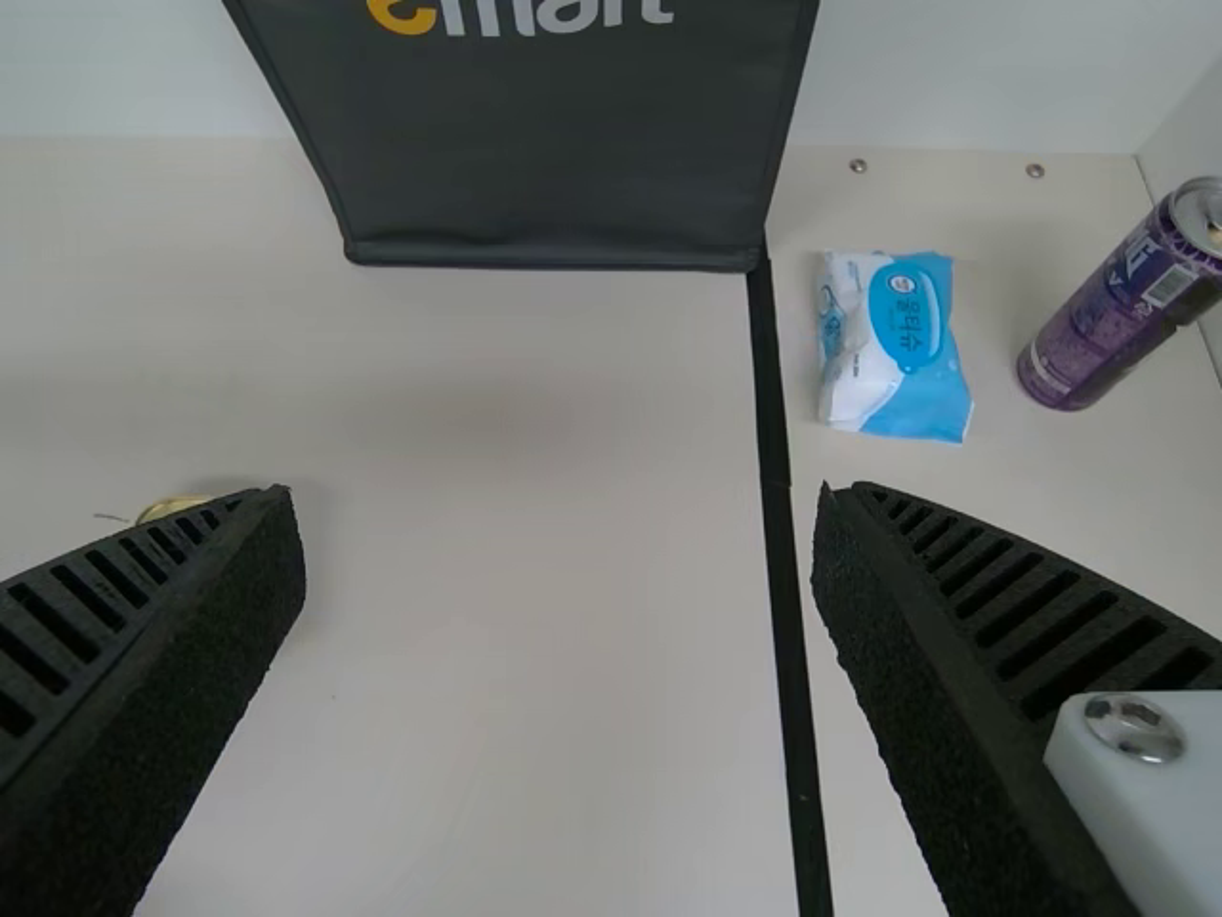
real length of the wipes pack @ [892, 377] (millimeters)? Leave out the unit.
118
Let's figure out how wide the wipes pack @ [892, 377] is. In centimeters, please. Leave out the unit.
8.2
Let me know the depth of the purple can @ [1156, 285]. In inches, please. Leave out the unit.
15.2
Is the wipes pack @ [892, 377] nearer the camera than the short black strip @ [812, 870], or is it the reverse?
short black strip
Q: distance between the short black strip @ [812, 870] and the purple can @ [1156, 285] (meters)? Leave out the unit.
0.352
